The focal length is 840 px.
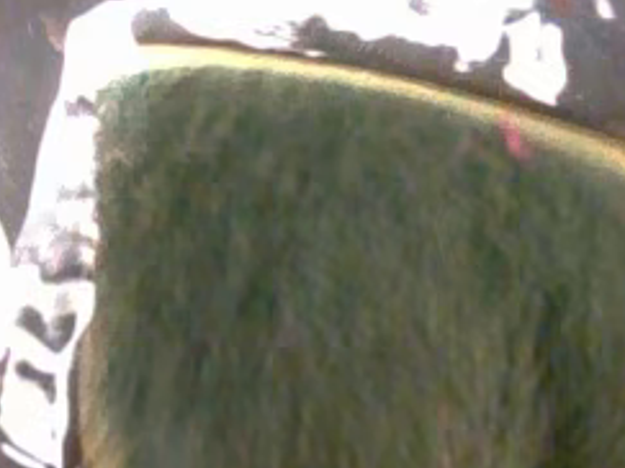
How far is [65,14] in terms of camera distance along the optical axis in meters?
0.092

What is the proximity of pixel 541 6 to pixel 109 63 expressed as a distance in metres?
0.046

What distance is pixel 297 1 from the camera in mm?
90

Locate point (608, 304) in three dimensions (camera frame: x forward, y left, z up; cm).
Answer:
(9.0, -3.1, -0.8)

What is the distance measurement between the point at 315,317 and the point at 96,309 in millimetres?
24

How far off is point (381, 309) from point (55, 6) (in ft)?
0.158

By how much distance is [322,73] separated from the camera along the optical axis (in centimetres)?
9.0

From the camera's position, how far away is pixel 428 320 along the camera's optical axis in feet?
0.286

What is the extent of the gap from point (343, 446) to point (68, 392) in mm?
33

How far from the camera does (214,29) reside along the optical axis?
0.090 m

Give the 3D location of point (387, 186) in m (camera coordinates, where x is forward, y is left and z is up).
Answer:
(0.089, -0.008, 0.005)

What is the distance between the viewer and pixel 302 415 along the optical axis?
8.5 centimetres

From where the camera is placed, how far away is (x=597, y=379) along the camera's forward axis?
0.091 metres

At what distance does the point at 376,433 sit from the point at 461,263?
0.065 feet

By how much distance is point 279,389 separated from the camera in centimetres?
8.5

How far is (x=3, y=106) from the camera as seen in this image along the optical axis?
0.302ft

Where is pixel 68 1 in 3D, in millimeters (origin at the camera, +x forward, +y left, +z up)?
(92, 27, 25)
